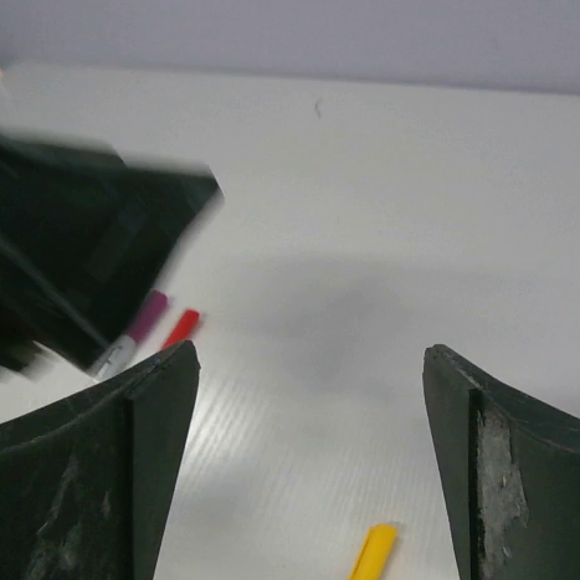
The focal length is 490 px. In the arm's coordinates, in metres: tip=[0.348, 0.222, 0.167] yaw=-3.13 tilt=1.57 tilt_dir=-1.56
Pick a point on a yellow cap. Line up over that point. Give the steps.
Yellow cap: pixel (381, 537)
Where the gripper would land: (362, 502)
Gap right in the picture ≈ 0.010 m
Gap up in the picture ≈ -0.020 m
Picture right, in the arm's axes = (cos(yaw), sin(yaw)) = (cos(-3.13), sin(-3.13)) = (-1.000, -0.012)
Picture up, in the arm's axes = (-sin(yaw), cos(yaw)) = (0.012, -1.000)
Move = gap right × picture right + gap up × picture up = 0.010 × (-1.000, -0.012) + (-0.020) × (0.012, -1.000) = (-0.010, 0.020) m
Goal = tip + move = (0.348, 0.222) + (-0.010, 0.020) = (0.338, 0.242) m
Distance to move = √((-0.010)² + 0.020²) = 0.022 m
Lined up already (within 0.02 m)? 0.022 ≥ 0.02, so no
